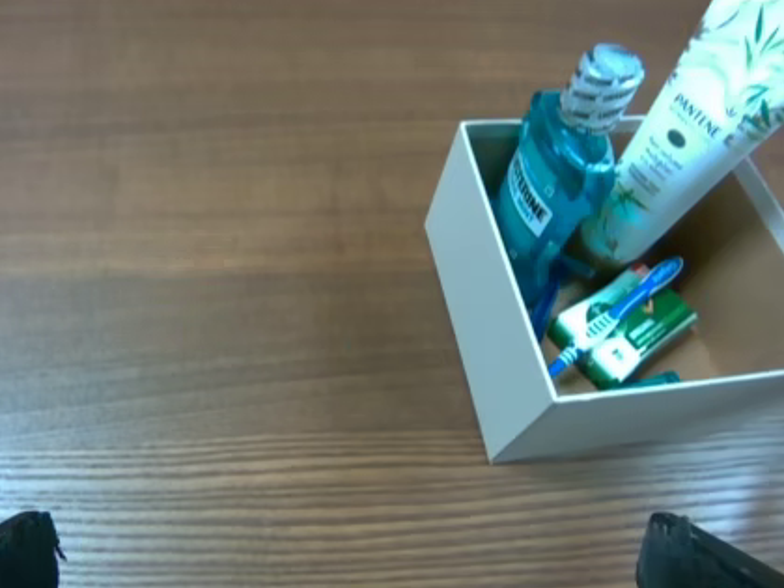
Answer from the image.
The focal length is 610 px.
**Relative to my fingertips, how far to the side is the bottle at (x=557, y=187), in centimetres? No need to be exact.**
11 right

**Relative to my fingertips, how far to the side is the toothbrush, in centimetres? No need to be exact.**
22 right

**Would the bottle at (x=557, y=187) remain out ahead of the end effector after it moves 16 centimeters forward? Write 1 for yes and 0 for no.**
1

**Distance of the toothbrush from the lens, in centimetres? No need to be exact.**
41

